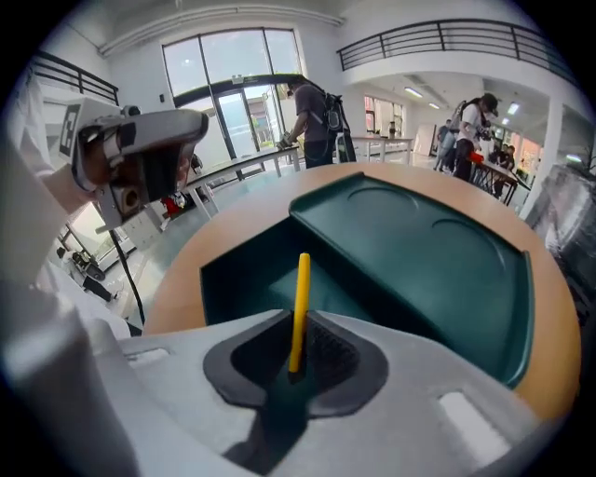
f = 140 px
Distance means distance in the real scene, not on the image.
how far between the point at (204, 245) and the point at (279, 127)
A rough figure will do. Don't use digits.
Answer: Four hundred thirty-three centimetres.
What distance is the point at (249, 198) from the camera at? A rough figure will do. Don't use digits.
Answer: Forty-one centimetres.
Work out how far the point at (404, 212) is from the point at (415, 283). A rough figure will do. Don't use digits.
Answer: Eight centimetres.
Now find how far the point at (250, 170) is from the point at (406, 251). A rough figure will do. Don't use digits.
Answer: Four hundred twenty-one centimetres.
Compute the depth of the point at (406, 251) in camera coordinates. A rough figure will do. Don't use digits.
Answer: Ten centimetres.
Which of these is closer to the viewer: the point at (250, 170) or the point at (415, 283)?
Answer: The point at (415, 283).
